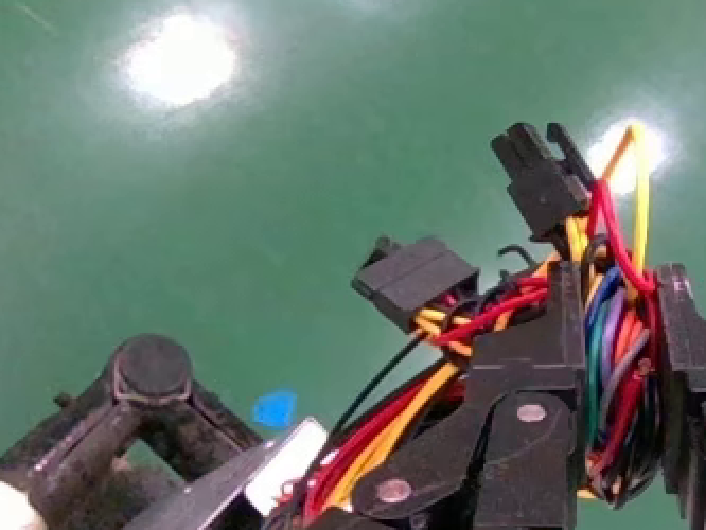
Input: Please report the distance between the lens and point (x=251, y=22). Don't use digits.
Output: One hundred seventy-six centimetres
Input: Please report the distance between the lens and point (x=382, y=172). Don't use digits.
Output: One hundred seventy-four centimetres
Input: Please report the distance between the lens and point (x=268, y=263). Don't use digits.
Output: One hundred fifty-four centimetres
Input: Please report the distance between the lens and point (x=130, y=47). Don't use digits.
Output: One hundred sixty-one centimetres
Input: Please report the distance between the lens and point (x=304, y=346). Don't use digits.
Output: One hundred fifty centimetres
